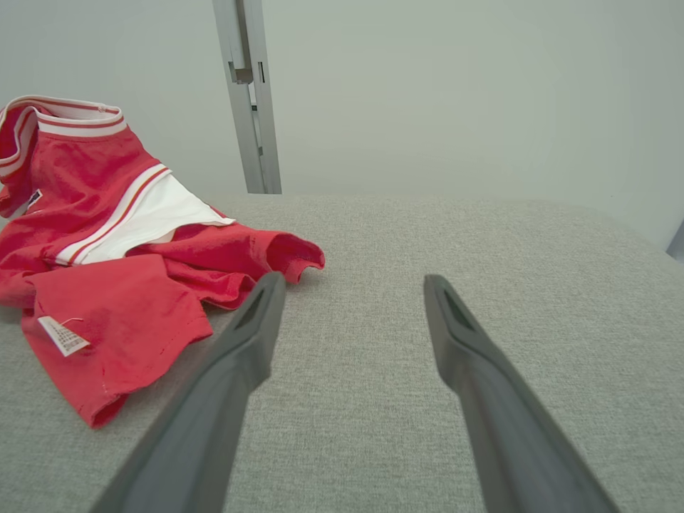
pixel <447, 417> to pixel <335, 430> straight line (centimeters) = 6
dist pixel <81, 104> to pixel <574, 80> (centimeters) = 78
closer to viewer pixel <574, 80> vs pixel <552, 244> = pixel <552, 244>
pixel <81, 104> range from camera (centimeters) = 35
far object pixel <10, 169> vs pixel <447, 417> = pixel <10, 169>
